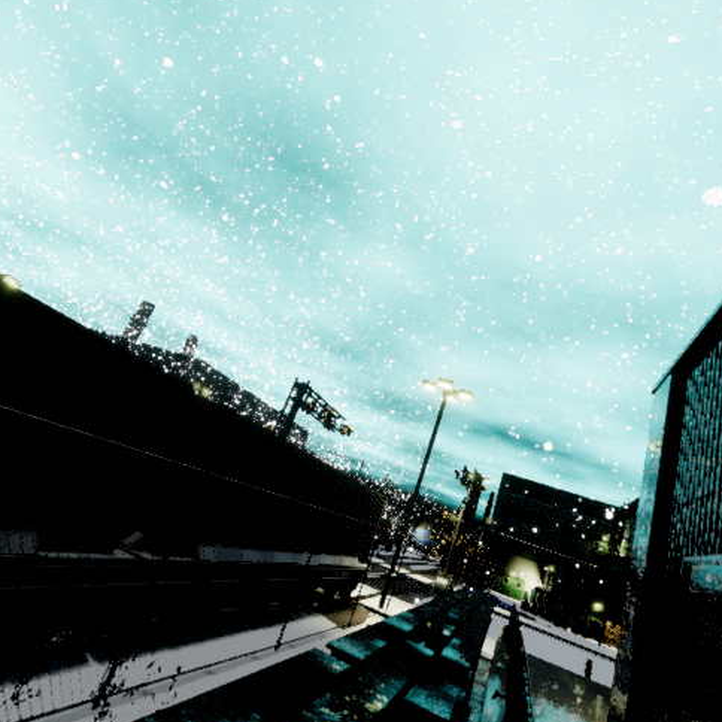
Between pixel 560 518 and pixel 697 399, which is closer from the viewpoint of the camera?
pixel 697 399

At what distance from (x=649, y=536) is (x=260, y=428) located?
7196 mm

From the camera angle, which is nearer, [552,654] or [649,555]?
[649,555]

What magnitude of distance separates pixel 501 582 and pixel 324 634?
186 ft

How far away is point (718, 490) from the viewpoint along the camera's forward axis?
4.67m

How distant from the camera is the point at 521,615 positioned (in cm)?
3932

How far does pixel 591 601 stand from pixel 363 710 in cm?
5334

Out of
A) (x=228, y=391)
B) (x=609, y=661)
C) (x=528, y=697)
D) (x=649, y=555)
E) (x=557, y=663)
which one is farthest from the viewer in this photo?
(x=228, y=391)

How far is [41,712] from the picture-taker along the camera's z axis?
603 cm

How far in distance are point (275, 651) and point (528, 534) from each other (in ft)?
199

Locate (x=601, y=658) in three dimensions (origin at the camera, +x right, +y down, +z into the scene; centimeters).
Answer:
(1667, 2047, 3289)

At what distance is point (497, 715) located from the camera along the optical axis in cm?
627

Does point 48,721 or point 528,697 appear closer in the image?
point 528,697

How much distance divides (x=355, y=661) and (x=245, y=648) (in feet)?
27.8

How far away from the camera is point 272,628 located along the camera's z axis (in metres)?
12.2

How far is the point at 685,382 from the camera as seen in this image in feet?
21.4

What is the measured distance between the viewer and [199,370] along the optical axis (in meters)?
68.5

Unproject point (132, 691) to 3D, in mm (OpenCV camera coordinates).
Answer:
(-2954, 4275, 6652)

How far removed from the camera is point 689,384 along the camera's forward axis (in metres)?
6.40

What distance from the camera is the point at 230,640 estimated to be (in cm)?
1035

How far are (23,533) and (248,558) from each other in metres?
5.36

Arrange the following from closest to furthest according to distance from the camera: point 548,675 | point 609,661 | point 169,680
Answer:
point 169,680 → point 548,675 → point 609,661

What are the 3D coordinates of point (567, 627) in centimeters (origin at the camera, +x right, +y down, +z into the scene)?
(1985, 2539, 4570)
